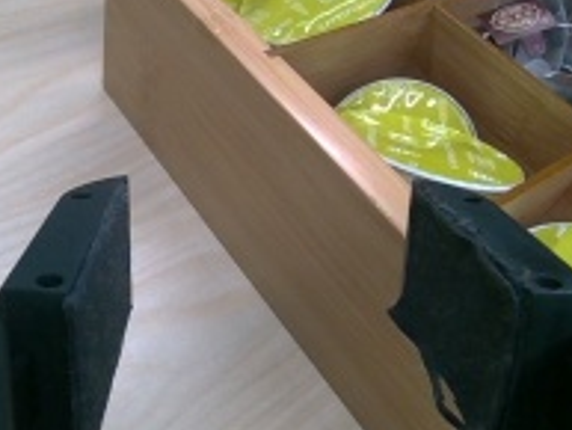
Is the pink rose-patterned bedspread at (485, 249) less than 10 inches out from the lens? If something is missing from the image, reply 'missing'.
missing
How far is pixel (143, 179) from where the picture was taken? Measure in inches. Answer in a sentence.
Its depth is about 9.4 inches.
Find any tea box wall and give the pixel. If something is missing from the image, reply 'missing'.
(256, 185)
